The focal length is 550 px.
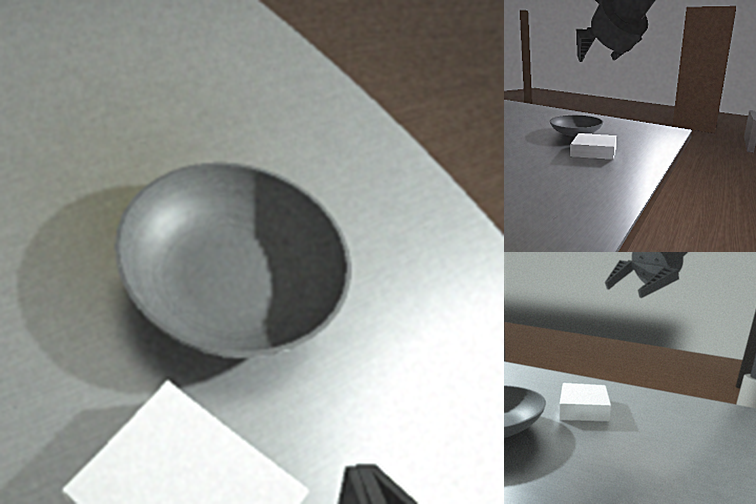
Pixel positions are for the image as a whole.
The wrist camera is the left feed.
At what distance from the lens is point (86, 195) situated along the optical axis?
392mm

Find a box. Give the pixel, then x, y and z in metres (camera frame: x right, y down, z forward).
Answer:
[185, 498], at (-0.031, 0.121, 0.249)

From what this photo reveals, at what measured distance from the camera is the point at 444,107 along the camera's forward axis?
1.713m

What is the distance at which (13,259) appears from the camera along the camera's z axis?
1.140 ft

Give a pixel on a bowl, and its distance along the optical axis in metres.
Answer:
(234, 259), 0.376 metres

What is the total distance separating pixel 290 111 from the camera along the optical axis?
19.54 inches

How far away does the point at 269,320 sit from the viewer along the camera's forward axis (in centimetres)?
35.1

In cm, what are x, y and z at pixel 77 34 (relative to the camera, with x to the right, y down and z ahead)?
(-17.6, -22.9, 52.2)

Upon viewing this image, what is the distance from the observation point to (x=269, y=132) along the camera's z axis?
0.472m

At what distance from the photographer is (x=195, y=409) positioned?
0.279 m

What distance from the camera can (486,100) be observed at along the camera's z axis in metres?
1.809
